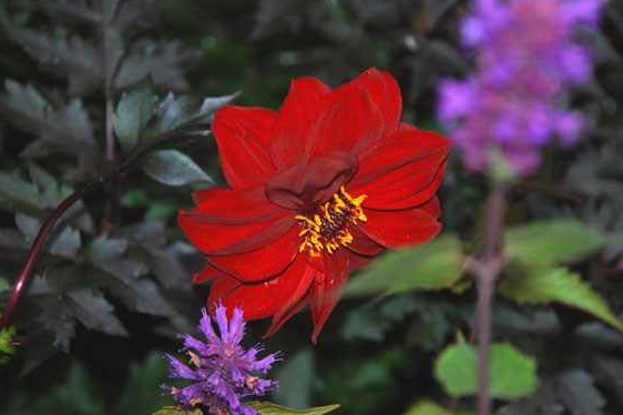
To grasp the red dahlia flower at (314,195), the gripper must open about 9 centimeters.
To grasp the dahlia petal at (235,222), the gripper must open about 2 centimeters.
